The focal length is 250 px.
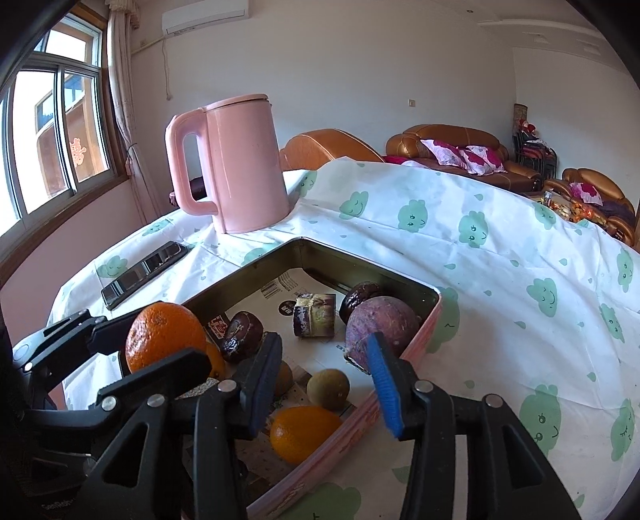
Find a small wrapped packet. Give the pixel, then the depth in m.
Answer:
(314, 316), 0.173 m

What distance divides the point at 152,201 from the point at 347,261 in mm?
2058

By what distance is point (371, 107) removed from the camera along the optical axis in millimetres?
2098

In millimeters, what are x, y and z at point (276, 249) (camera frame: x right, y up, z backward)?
(-43, 24, -220)

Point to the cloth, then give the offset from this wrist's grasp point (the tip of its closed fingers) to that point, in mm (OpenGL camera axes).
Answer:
(500, 248), offset (231, 72, -131)

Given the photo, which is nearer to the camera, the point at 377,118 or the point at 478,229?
the point at 478,229

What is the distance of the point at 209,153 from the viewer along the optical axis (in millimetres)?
301

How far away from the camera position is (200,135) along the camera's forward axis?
28.5 centimetres

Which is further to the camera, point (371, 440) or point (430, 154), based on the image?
point (430, 154)

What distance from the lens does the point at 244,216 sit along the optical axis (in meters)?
0.36

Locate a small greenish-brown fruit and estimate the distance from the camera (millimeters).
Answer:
(328, 388), 128 millimeters

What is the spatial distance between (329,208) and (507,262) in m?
0.28

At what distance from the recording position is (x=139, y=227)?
1.60 metres

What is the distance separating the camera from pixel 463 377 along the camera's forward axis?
0.14 metres

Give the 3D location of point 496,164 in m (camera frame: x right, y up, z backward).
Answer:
(2.046, 1.317, -2.145)

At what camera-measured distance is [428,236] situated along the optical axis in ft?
1.00

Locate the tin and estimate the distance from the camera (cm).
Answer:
(434, 316), 14.2 cm

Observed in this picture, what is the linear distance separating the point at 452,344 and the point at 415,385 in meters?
0.12

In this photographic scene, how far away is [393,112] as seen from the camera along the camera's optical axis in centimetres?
217.9

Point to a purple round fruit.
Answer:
(382, 326)

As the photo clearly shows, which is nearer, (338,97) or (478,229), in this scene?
(478,229)

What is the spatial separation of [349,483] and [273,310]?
158mm
